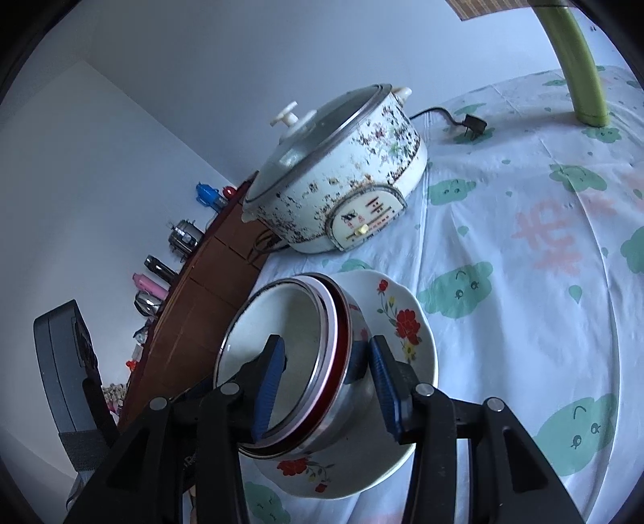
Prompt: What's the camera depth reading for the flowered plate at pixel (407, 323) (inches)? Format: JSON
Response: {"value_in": 5.7}

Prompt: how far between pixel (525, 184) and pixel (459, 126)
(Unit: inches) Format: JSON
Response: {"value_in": 7.9}

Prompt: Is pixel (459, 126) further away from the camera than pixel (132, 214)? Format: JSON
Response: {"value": false}

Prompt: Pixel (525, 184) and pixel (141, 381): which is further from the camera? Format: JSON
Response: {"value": "pixel (141, 381)"}

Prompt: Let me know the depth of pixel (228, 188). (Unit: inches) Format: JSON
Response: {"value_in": 84.6}

